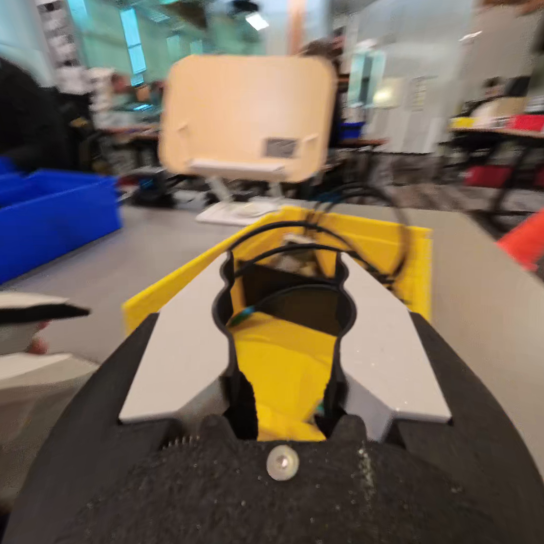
Operator: I need to know which of the point at [297, 315] and the point at [90, 164] is farther from the camera. Answer in JSON.
Robot: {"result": "point at [90, 164]"}
Operator: How much deeper does the point at [365, 203] sit in the image than the point at [313, 168] in m? Answer in JSON.
Robot: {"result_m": 2.2}
Operator: Which is more close to camera, the point at [405, 189] or the point at [383, 13]? Answer in JSON.
Robot: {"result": "point at [405, 189]"}
Operator: Need depth of the point at [140, 184] from the camera. Use m. Answer in JSON.
Robot: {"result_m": 0.7}
Operator: What is the true 3D distance from the point at [90, 164] to the point at [365, 203] in m? Answer in JSON.
Robot: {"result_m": 2.3}
Operator: The point at [313, 168] to the point at [140, 184], how far in m? Answer in JSON.
Robot: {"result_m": 0.5}
